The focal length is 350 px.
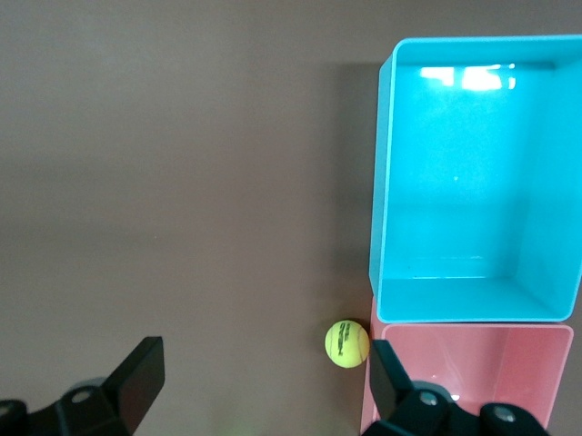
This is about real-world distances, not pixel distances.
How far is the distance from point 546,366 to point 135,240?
1.998ft

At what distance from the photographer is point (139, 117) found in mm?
468

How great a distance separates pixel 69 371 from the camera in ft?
1.91

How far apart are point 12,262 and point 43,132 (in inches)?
8.30

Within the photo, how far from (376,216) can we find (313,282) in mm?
147

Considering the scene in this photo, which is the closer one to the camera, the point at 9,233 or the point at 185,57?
the point at 185,57

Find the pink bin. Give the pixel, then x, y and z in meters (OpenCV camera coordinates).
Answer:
[482, 372], at (0.310, 0.252, 0.572)

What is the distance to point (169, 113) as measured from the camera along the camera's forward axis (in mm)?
466

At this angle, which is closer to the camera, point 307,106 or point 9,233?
point 307,106

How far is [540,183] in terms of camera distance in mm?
469

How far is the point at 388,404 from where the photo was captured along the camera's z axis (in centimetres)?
11.9

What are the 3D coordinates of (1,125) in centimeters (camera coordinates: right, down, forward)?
(-39.5, -12.7, 47.2)

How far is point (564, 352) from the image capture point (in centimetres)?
45.3

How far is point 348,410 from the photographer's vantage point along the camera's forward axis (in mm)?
598

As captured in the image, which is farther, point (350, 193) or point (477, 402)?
point (477, 402)

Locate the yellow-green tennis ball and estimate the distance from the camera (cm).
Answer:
(346, 343), 52.5 cm

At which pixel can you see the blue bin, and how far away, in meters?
[473,182], 0.486 meters

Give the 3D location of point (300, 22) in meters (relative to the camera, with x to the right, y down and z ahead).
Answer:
(0.009, -0.245, 0.434)

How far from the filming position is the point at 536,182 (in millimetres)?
476

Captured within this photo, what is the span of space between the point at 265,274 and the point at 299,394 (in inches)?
8.94
